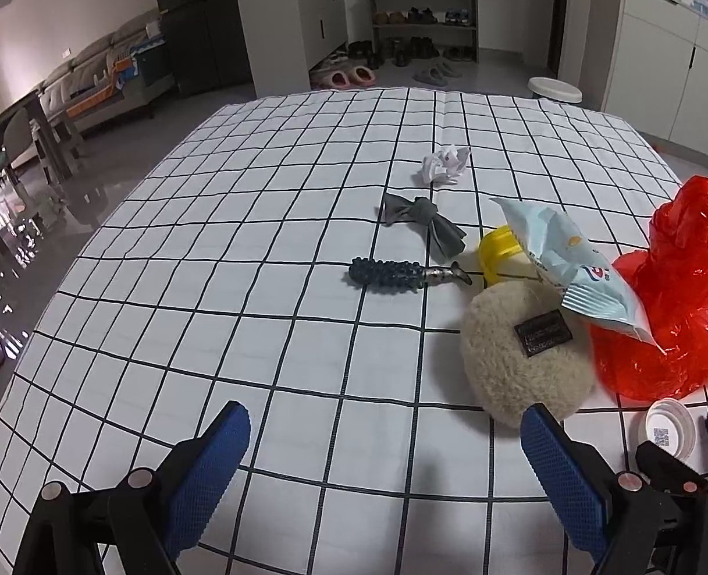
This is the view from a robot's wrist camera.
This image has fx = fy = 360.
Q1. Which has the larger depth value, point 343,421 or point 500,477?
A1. point 343,421

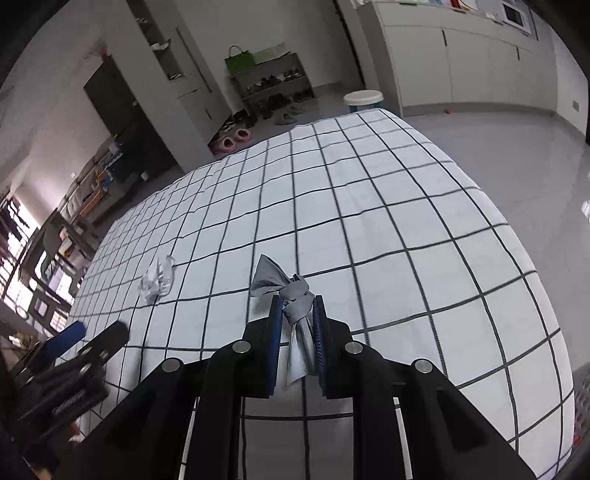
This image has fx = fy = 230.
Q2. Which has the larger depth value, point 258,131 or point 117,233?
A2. point 258,131

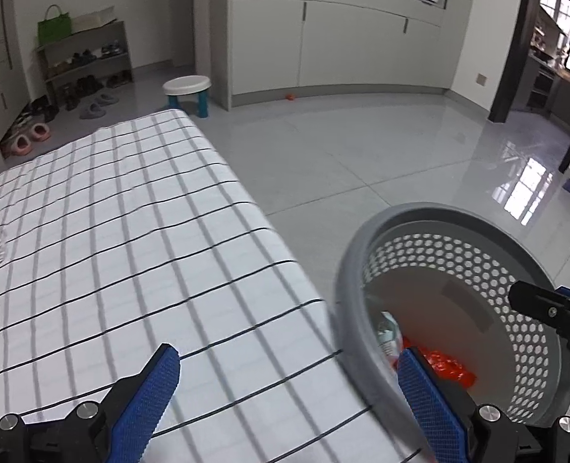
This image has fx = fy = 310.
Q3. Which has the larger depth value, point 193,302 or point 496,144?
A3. point 496,144

